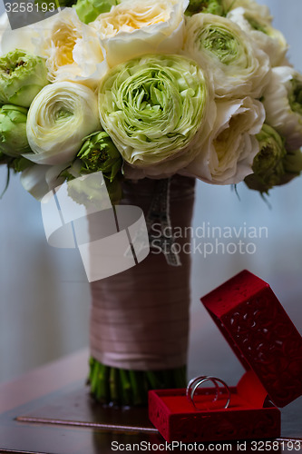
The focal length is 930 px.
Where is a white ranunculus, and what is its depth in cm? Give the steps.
Location: (229, 143)
Endpoints: (209, 182), (253, 99)
Size in pixels = √((253 − 209)² + (182 − 99)²) = 94 px
Physical size ≈ 5.2 cm
Depth = focal length × physical size / size in pixels = 930 × 5.2 / 94 = 51.4 cm
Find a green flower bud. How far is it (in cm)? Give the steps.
Location: (267, 161)
Endpoints: (261, 192), (273, 128)
Size in pixels = √((273 − 261)² + (192 − 128)²) = 65 px
Physical size ≈ 3.7 cm
Depth = focal length × physical size / size in pixels = 930 × 3.7 / 65 = 52.9 cm
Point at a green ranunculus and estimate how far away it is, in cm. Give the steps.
Location: (154, 111)
Endpoints: (153, 175), (155, 55)
Size in pixels = √((155 − 153)² + (175 − 55)²) = 120 px
Physical size ≈ 6.3 cm
Depth = focal length × physical size / size in pixels = 930 × 6.3 / 120 = 48.8 cm
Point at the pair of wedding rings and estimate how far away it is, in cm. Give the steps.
Location: (218, 394)
Endpoints: (187, 387), (229, 398)
Size in pixels = √((229 − 187)² + (398 − 387)²) = 43 px
Physical size ≈ 2.5 cm
Depth = focal length × physical size / size in pixels = 930 × 2.5 / 43 = 54.1 cm
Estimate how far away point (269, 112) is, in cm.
54.1
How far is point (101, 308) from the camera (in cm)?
59.2
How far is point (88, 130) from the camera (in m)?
0.503
